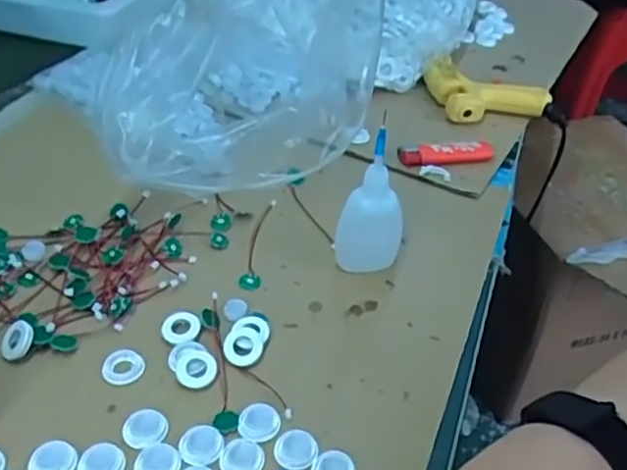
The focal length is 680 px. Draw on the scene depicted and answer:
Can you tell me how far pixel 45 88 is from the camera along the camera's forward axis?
0.618 metres

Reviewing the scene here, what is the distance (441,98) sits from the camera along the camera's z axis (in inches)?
25.54

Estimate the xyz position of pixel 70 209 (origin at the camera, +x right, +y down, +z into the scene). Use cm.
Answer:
(-21.4, -2.3, 61.1)

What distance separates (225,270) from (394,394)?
145 millimetres

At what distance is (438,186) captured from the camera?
1.800 ft

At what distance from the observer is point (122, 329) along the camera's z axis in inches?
16.67

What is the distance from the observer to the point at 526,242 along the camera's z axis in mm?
975

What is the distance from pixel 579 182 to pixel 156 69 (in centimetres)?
77.5

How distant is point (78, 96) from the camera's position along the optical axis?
2.002 ft

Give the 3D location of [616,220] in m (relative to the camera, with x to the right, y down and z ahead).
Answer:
(0.465, -0.023, 1.017)

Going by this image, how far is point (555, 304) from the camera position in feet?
3.376

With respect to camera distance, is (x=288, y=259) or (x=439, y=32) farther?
(x=439, y=32)

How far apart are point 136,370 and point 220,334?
53 millimetres

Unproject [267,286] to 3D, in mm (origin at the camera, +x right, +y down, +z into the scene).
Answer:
(-31, 34, 459)

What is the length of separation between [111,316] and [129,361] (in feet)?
0.129

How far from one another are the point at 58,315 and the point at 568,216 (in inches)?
31.47

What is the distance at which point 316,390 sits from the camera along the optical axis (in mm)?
395

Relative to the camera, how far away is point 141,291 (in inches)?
17.59

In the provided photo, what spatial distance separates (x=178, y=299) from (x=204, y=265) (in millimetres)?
35

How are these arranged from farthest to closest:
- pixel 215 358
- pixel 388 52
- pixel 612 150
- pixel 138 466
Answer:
1. pixel 612 150
2. pixel 388 52
3. pixel 215 358
4. pixel 138 466

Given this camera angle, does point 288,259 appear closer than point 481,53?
Yes

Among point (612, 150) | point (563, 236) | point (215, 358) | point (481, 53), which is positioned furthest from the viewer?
point (612, 150)

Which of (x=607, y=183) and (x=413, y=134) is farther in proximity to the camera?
(x=607, y=183)
